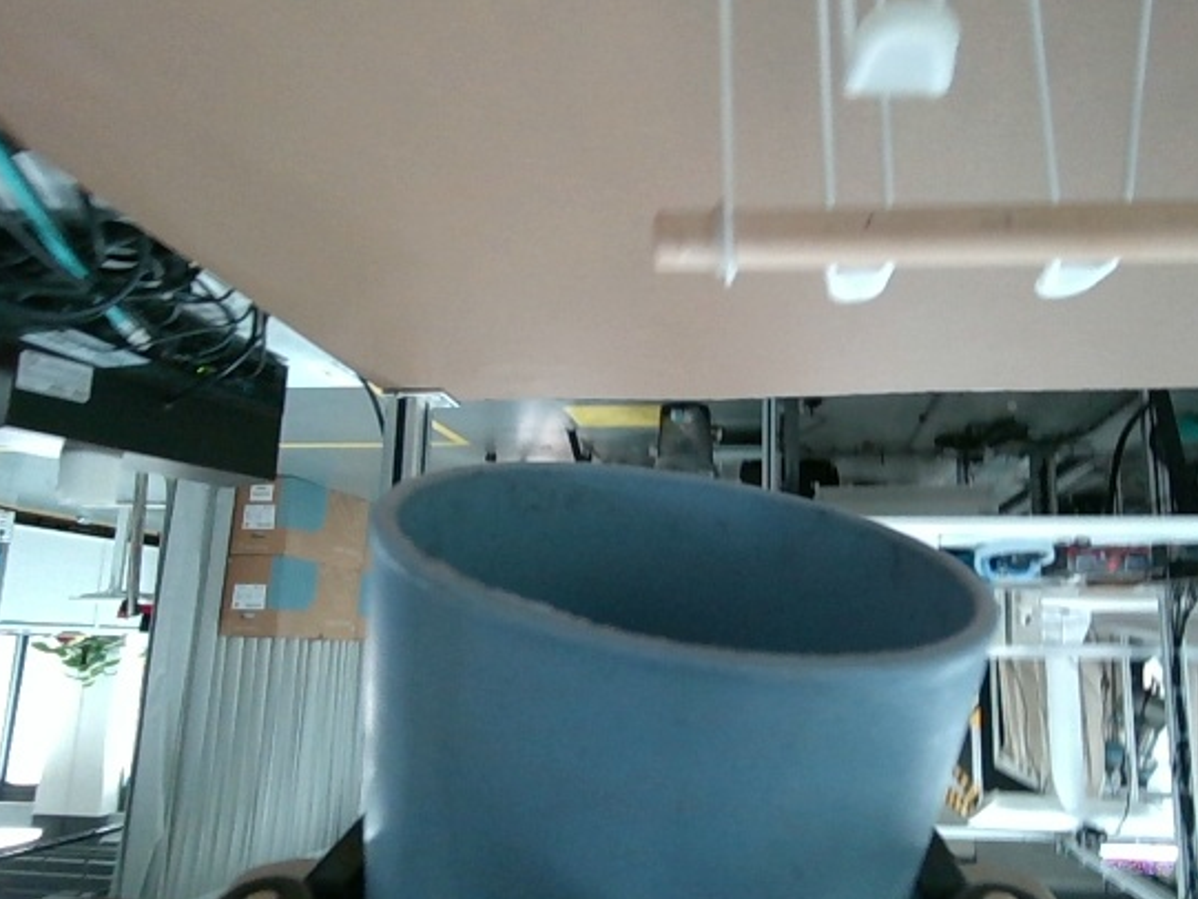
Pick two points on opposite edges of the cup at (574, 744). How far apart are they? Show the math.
Actual span ≈ 6.4 cm
Opposite edges: (366, 744), (959, 744)
Span in the image = 959 − 366 = 593 px
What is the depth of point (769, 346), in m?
0.772
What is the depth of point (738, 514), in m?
0.135
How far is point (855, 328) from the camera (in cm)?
72.8
